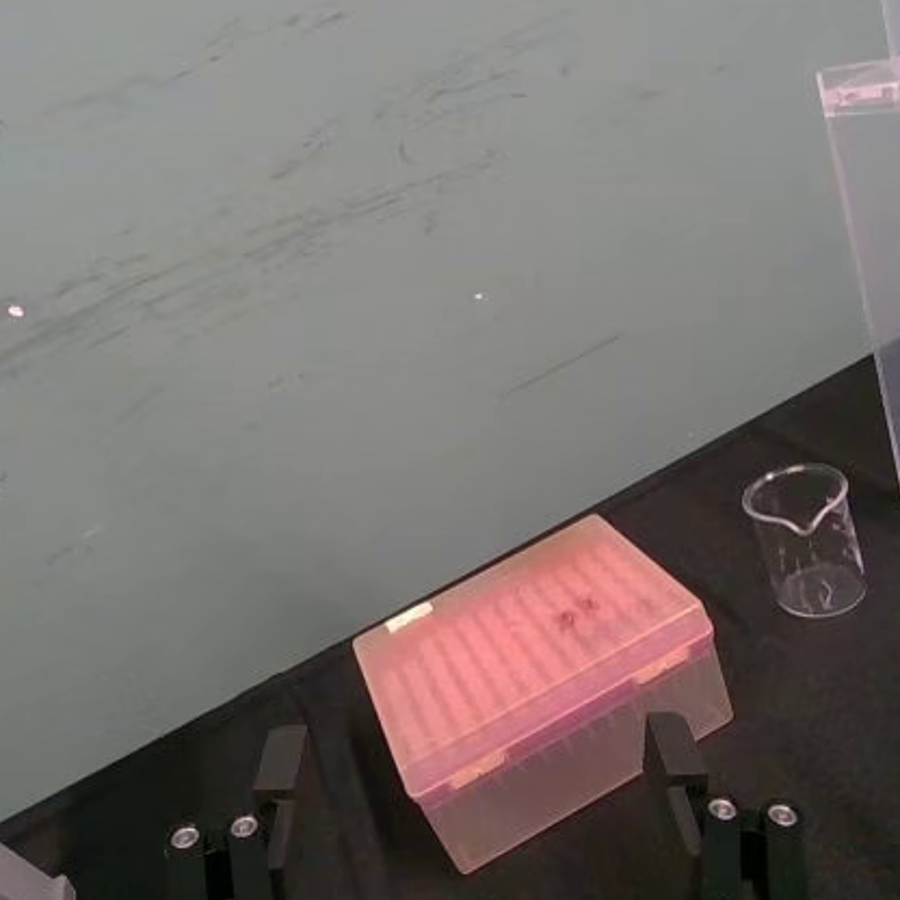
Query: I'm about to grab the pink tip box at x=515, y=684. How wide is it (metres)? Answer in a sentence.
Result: That'd be about 0.116 m.
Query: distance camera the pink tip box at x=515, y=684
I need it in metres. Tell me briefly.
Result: Depth: 0.301 m.
